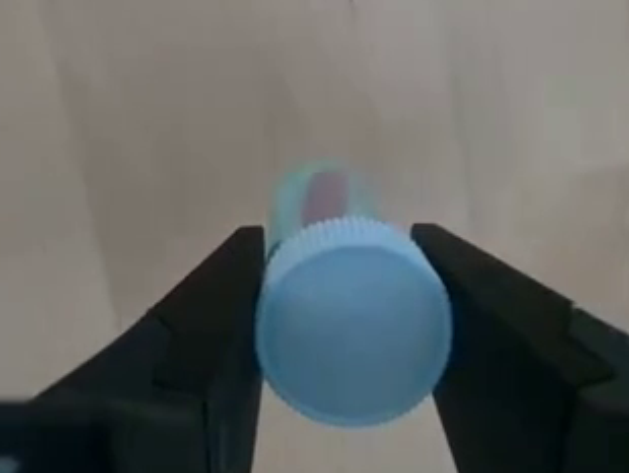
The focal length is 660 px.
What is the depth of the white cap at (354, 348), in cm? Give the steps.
Real size ≈ 2.7 cm
Edge pixels: (354, 218), (354, 425)
Size in pixels = 425 - 218 = 207 px
Depth = focal length · real size / size in pixels = 660 · 2.7 / 207 = 8.6 cm
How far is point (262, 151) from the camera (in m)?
0.162
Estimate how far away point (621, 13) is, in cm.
16.1
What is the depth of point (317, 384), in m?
0.084
